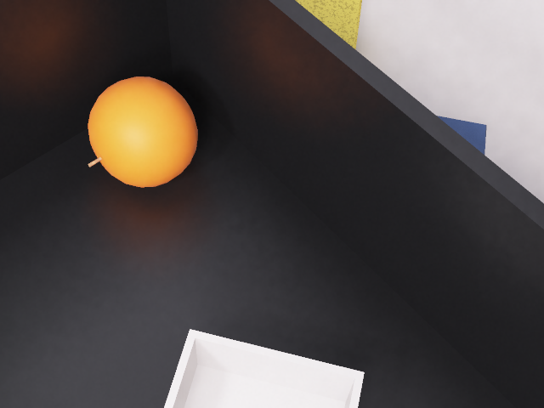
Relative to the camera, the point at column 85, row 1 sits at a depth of 20.7in.
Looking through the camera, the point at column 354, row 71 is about 17.4in away.
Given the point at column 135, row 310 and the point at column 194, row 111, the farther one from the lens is the point at column 194, row 111.
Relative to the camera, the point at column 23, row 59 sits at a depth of 20.6in.
